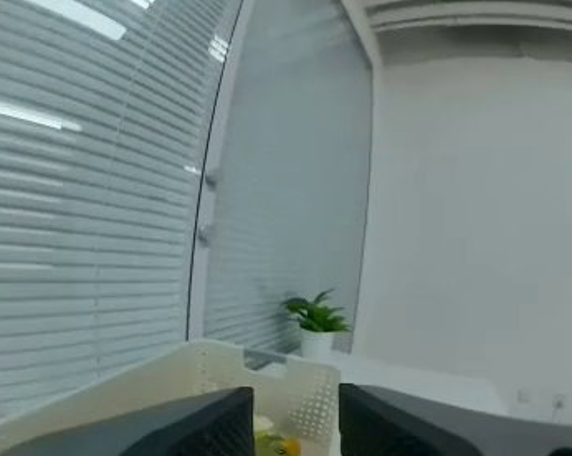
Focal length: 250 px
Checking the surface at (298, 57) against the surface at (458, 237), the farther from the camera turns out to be the surface at (458, 237).
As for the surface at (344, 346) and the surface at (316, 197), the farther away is the surface at (344, 346).
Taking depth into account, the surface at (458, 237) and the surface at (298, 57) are 118.6 cm apart.
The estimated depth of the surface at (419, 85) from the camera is 145.4 cm.
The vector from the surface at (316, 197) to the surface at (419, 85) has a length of 129.0 cm.
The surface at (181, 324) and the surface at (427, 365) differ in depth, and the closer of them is the surface at (181, 324).
